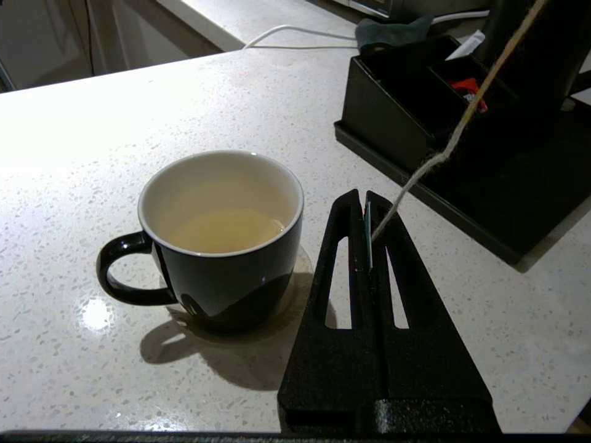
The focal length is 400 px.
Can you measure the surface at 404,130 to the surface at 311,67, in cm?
28.2
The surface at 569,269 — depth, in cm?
32.5
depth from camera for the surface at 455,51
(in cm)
44.4
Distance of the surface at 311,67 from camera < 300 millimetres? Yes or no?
No
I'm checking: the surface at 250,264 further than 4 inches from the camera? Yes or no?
Yes
